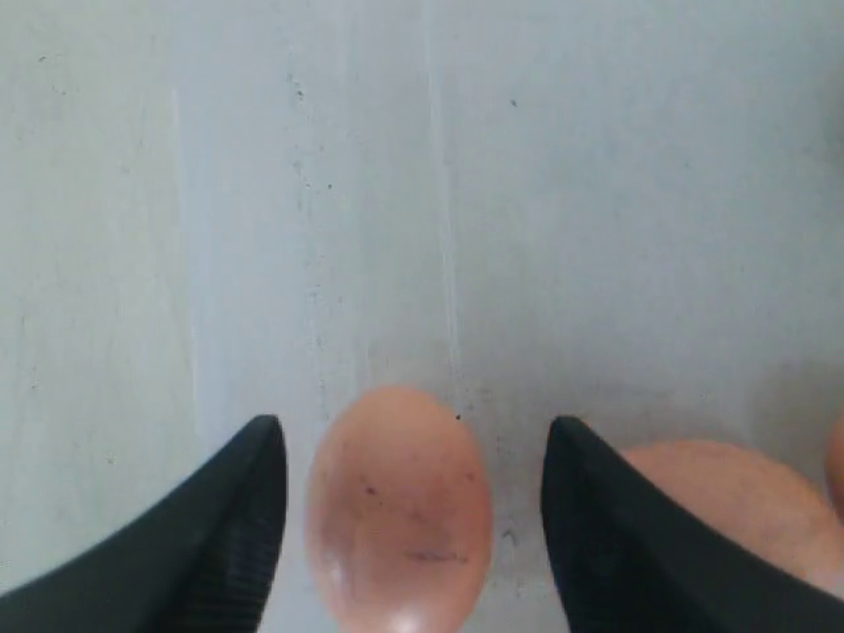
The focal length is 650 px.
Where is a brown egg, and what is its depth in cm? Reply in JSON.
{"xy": [400, 513], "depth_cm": 13.1}
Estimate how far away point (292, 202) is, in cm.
18.2
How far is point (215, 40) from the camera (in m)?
0.19
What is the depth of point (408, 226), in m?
0.18
